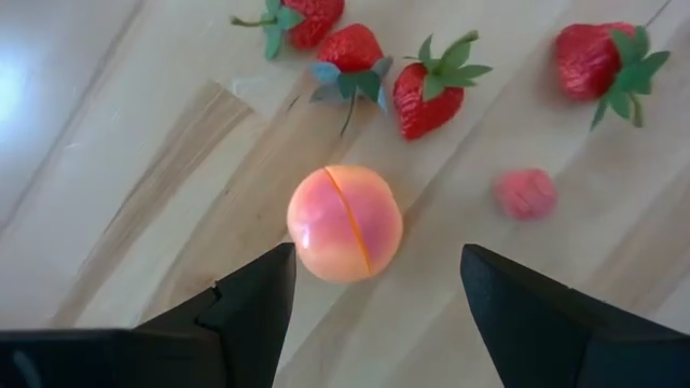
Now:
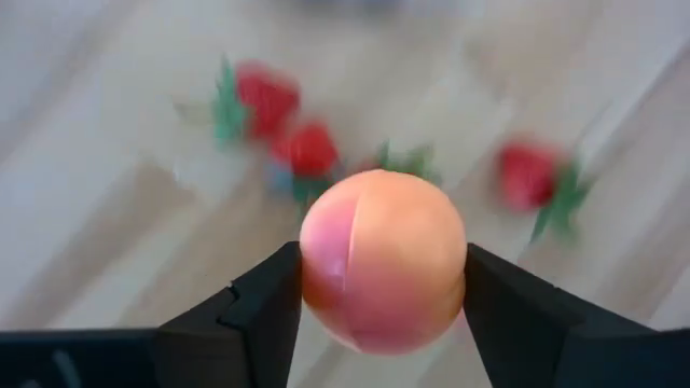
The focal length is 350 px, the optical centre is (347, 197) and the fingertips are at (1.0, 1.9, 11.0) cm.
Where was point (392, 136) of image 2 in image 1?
[438, 29]
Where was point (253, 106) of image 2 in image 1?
[300, 11]
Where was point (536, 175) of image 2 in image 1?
[594, 61]
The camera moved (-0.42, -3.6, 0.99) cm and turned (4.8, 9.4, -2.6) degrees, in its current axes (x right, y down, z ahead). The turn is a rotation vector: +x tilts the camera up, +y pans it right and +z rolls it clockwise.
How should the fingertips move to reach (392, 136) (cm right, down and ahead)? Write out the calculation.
Same point in image 1: (438, 29)
Lens distortion: small
With the camera's turn undone = (438, 29) rotated by (-4.8, -9.4, 2.6) degrees = (383, 71)
Disparity in y = 71 - 136 = -65 px
Pixels from centre = 71 - 197 = -126 px
Depth = (focal length · move down - pixels from centre · move ahead) / disparity = (350 · (-3.6) - (-126) · 0.99) / (-65) = (-1260 - (-124.74)) / (-65) = -1135.26 / (-65) = 17.5 cm
Right of the camera = (x - centre x) · depth / focal length = (392 - 347) · 17.5 / 350 = 2.2 cm
Down from the camera = (y - centre y) · depth / focal length = (136 - 197) · 17.5 / 350 = -3.0 cm
From the fingertips = (right, down, depth) - fingertips = (2.2, -3.0, 17.5) - (1.0, 1.9, 11.0) = (1.2, -4.9, 6.5) cm
Between the fingers? no
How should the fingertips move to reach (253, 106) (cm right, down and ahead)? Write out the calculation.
Same point in image 1: (300, 11)
Lens distortion: small
With the camera's turn undone = (300, 11) rotated by (-4.8, -9.4, 2.6) degrees = (251, 38)
Disparity in y = 38 - 106 = -68 px
Pixels from centre = 38 - 197 = -159 px
Depth = (focal length · move down - pixels from centre · move ahead) / disparity = (350 · (-3.6) - (-159) · 0.99) / (-68) = (-1260 - (-157.41)) / (-68) = -1102.59 / (-68) = 16.2 cm
Right of the camera = (x - centre x) · depth / focal length = (253 - 347) · 16.2 / 350 = -4.4 cm
Down from the camera = (y - centre y) · depth / focal length = (106 - 197) · 16.2 / 350 = -4.2 cm
From the fingertips = (right, down, depth) - fingertips = (-4.4, -4.2, 16.2) - (1.0, 1.9, 11.0) = (-5.4, -6.1, 5.2) cm
Between the fingers? no
